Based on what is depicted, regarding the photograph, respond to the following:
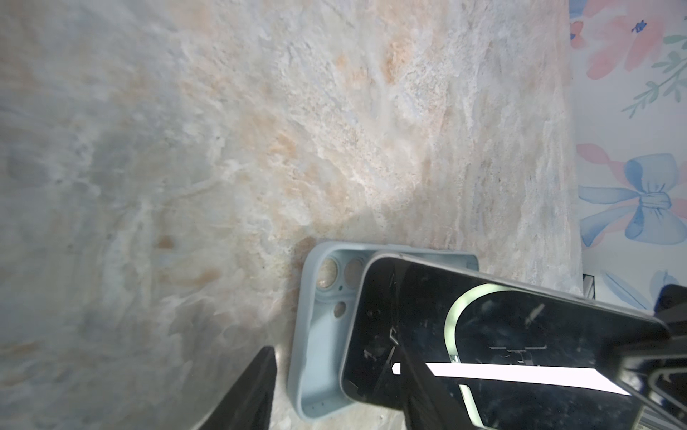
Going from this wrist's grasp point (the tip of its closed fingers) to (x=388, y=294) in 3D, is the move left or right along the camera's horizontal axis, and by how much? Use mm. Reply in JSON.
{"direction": "right", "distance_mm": 24}

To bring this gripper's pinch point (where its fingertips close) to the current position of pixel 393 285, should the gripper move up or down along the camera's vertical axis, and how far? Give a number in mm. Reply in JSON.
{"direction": "up", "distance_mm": 23}

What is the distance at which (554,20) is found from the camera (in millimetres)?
290

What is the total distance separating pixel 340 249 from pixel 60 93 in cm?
10.4

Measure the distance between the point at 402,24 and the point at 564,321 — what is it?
0.17 m

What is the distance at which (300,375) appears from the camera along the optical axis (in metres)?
0.10

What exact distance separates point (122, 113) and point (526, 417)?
0.671 feet

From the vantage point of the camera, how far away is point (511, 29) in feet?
0.73

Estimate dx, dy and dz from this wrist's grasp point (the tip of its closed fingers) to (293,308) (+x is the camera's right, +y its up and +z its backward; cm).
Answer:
(-1.9, 1.4, -1.4)

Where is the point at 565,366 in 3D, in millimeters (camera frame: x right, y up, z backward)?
(110, -65, -115)

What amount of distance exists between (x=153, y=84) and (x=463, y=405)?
17.7 centimetres

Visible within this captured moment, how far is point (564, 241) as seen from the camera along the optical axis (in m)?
0.35

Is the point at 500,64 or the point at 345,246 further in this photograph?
the point at 500,64

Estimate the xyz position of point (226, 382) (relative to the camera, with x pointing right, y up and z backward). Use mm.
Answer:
(-43, -59, -93)

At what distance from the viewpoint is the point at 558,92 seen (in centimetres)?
31.0

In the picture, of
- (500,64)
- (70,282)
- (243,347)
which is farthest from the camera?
(500,64)

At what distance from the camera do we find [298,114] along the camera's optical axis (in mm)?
106

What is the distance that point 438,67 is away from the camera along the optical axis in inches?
6.40

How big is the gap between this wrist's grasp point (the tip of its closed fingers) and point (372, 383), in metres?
0.03

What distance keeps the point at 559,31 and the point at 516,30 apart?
0.14 m

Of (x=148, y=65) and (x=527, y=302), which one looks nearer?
(x=148, y=65)

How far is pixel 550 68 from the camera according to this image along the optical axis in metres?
0.29

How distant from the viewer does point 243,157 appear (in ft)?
0.31

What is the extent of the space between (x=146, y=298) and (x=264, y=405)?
5.1 centimetres

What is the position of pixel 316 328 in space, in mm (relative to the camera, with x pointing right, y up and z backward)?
(-10, -47, -111)

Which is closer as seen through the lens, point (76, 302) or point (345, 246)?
point (76, 302)

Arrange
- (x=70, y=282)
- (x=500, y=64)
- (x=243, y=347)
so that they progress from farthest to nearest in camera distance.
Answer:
(x=500, y=64), (x=243, y=347), (x=70, y=282)
